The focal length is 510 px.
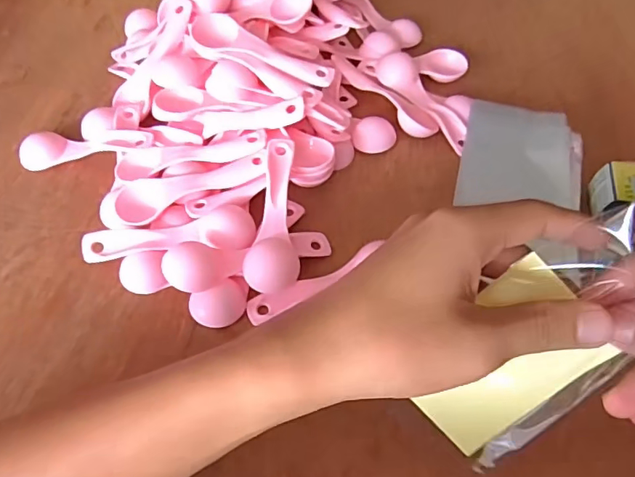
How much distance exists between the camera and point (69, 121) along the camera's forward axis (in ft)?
1.395

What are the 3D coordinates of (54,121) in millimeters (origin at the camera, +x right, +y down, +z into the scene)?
(-226, -100, 430)

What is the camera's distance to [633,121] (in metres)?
0.447

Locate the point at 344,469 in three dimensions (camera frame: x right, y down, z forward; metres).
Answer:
(0.015, 0.127, 0.275)

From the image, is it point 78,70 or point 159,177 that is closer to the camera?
point 159,177

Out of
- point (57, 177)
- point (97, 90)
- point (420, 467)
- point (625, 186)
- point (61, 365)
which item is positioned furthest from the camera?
point (97, 90)

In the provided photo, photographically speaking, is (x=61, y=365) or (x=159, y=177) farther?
(x=159, y=177)

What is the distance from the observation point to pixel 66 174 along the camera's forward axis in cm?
38.9

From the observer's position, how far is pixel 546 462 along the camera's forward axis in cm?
27.9

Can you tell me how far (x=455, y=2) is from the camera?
54.5cm

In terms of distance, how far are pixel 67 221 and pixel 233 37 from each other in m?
0.187

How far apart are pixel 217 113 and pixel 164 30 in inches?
3.99

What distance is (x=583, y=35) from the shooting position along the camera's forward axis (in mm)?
507

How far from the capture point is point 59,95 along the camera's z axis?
0.447 meters

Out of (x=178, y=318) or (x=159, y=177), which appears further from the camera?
(x=159, y=177)

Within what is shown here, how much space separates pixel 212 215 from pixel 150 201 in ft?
0.142

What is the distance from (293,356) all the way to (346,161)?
240mm

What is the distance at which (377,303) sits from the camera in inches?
7.48

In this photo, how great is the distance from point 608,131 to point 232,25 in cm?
32.7

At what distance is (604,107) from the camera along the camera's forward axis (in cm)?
45.5

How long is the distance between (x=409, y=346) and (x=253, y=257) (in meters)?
0.162

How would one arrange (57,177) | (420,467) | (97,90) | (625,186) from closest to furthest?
(420,467), (625,186), (57,177), (97,90)

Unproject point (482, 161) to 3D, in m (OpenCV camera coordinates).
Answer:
(0.125, -0.058, 0.390)
